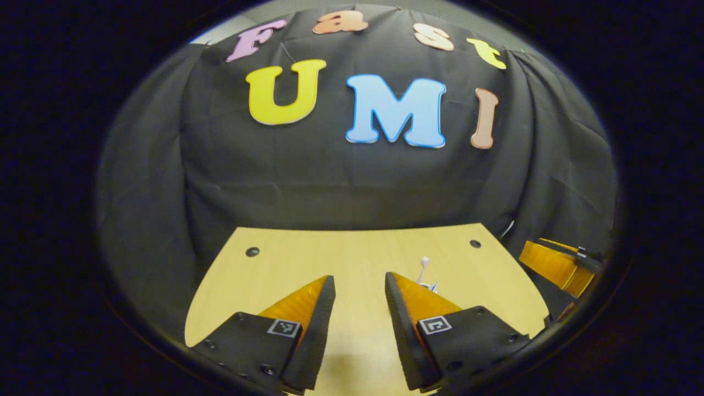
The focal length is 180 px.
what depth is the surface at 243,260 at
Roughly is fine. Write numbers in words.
twenty inches

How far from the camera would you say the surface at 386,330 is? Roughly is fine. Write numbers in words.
thirteen inches

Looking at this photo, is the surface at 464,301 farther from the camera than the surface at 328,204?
no

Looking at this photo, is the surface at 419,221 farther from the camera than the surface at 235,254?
yes

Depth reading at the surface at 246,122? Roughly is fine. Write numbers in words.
twenty-four inches

